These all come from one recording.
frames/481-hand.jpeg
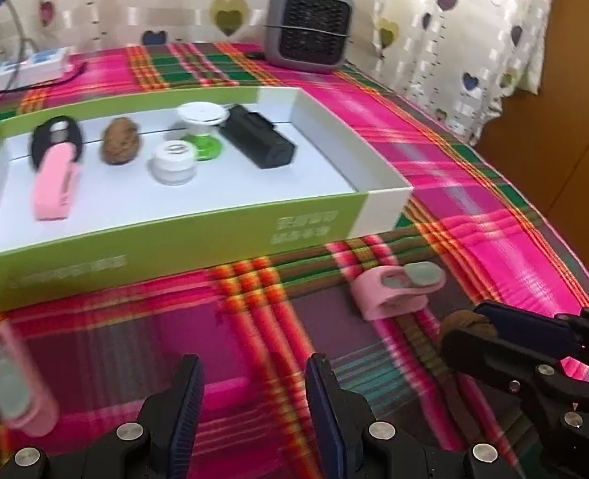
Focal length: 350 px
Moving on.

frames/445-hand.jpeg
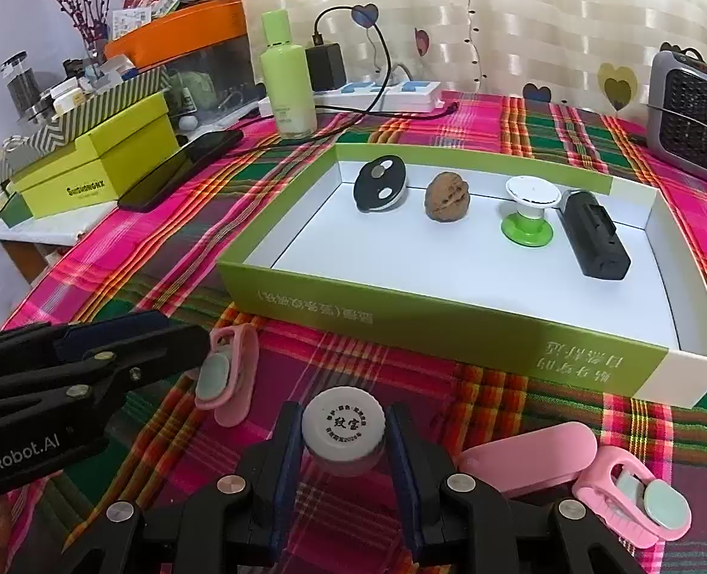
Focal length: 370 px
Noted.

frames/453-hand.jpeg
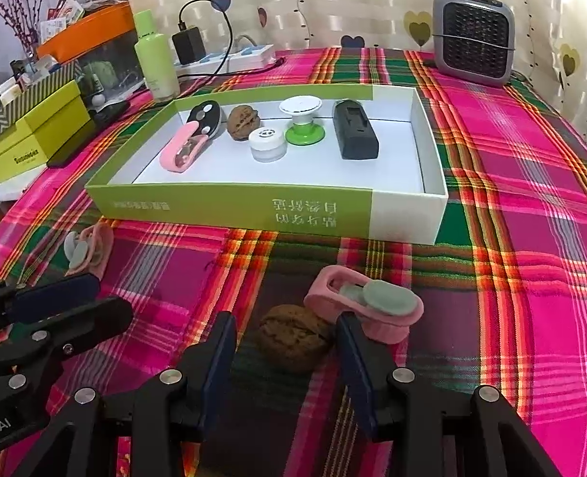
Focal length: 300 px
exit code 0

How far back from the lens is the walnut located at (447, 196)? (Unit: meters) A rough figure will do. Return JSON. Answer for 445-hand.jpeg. {"value_m": 0.21}
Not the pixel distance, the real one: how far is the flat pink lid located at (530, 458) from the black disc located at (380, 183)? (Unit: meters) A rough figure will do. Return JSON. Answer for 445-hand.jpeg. {"value_m": 0.19}
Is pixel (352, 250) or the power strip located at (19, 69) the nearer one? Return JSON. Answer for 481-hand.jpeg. {"value": "pixel (352, 250)"}
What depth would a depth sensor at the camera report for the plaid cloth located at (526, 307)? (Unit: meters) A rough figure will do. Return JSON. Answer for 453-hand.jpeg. {"value_m": 0.11}
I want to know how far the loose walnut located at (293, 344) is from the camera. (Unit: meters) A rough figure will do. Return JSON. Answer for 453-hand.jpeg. {"value_m": 0.10}
